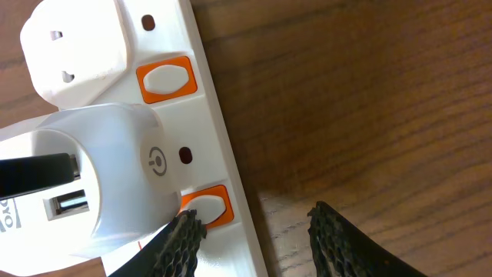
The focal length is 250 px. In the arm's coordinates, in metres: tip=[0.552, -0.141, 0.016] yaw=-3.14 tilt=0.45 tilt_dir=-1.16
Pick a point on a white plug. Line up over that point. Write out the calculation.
White plug: pixel (74, 42)
Spot straight below the gripper: (247, 221)
Offset right in the picture: about -0.069 m
Offset up in the picture: about 0.072 m
Picture right, in the arm's axes = (cos(yaw), sin(yaw)) = (cos(-3.14), sin(-3.14)) = (-1.000, -0.002)
Picture up, in the arm's axes = (-sin(yaw), cos(yaw)) = (0.002, -1.000)
Move = offset right * picture right + offset up * picture up = -0.069 * (-1.000, -0.002) + 0.072 * (0.002, -1.000) = (0.069, -0.072) m
Target = tip + move = (0.552, -0.141) + (0.069, -0.072) = (0.621, -0.213) m
Length of the move = sqrt(0.069^2 + (-0.072)^2) = 0.100 m
Lined up before moving (within 0.02 m)? 0.100 >= 0.02, so no
